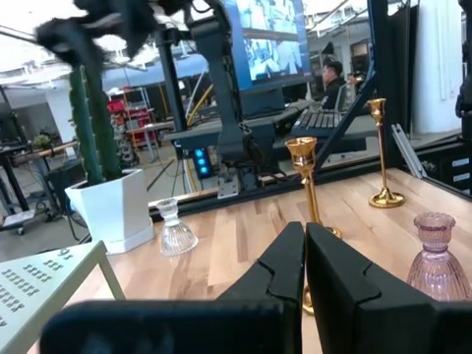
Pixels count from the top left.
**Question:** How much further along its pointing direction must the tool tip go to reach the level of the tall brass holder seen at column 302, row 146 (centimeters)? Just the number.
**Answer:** 24.1

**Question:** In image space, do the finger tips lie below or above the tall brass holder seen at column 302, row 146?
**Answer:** Below.

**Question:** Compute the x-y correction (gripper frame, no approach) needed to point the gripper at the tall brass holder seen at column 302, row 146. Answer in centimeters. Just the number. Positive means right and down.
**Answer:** (1.8, 2.8)

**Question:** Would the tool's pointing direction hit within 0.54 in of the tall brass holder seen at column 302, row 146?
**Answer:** No.

